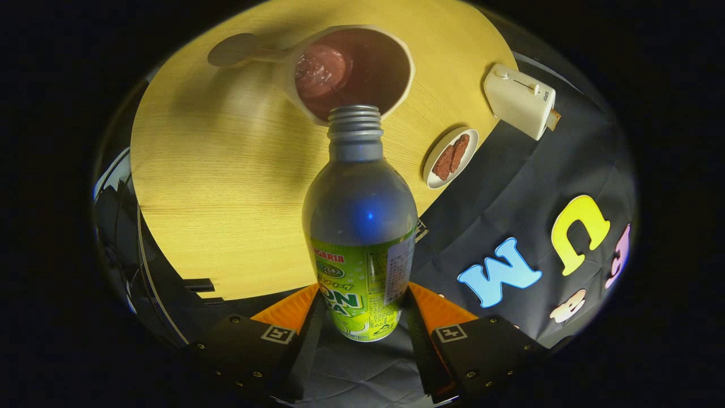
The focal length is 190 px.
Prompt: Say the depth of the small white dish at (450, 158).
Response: 40.4 cm

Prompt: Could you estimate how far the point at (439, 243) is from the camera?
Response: 72.7 cm

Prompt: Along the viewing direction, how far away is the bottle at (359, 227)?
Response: 7.7 cm

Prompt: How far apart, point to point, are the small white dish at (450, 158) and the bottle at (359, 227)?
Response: 41.6 cm

